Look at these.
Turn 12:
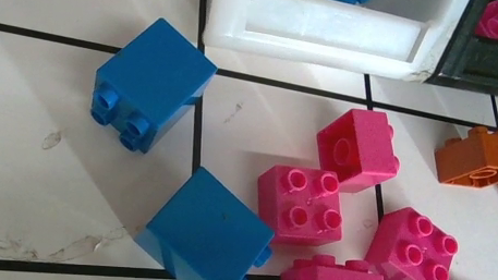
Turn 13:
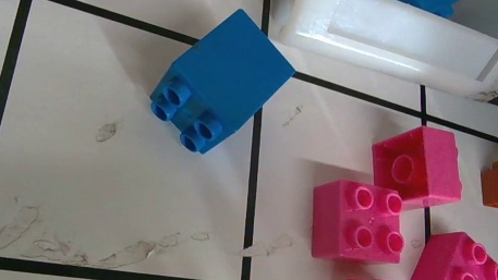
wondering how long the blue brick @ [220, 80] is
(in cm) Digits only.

4.8

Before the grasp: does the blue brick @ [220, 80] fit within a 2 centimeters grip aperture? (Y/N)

N

